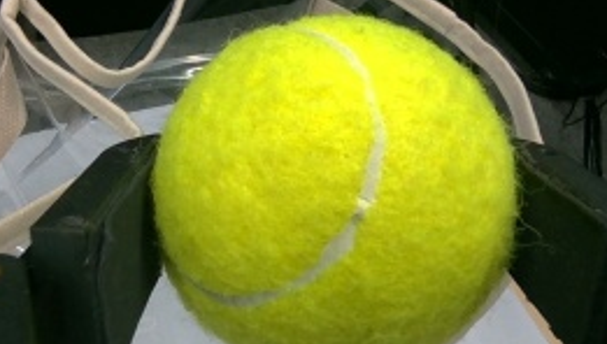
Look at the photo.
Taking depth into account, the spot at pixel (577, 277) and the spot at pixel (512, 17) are 176.2cm apart.
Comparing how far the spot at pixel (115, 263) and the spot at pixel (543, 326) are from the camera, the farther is the spot at pixel (543, 326).
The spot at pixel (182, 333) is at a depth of 33.8cm.
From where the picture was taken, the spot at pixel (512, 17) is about 163.4cm away.
